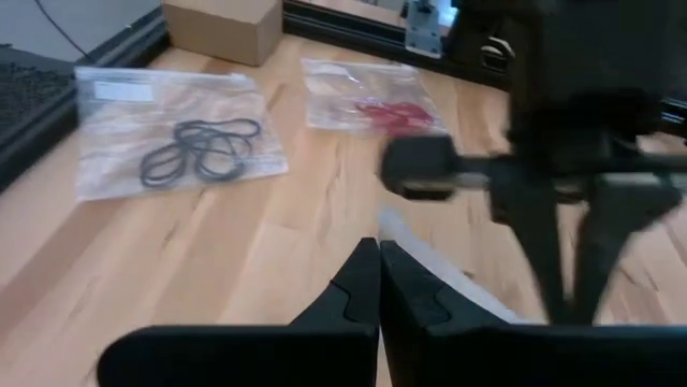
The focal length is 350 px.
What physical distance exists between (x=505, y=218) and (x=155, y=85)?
13.24 inches

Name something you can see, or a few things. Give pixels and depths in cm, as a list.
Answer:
- cardboard box [223, 25]: 38.8 cm

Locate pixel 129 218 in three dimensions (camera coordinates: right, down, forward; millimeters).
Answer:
(-162, 16, 257)

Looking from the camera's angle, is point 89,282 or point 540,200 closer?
point 540,200

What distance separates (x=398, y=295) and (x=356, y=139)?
30.3 cm

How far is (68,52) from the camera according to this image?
1.646m

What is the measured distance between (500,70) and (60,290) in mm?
537

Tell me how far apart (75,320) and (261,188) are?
152 mm

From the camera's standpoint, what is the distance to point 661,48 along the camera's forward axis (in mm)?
113

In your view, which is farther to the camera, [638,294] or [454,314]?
[638,294]

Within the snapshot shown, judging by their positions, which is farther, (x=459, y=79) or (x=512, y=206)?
(x=459, y=79)

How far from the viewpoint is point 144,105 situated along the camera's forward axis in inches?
12.67

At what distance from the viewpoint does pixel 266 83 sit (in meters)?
0.401

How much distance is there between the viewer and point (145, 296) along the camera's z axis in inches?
8.78

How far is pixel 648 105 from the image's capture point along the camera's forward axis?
13.9 centimetres

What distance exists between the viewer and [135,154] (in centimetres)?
29.1

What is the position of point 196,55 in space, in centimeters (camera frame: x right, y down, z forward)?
(-17.8, -16.8, 41.1)

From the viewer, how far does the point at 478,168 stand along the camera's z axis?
0.617 ft
